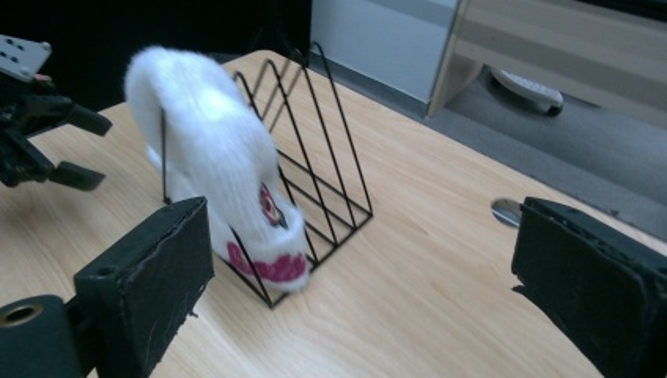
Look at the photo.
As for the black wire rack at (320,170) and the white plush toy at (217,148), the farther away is the black wire rack.
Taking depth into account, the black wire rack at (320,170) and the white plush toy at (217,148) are 23cm apart.
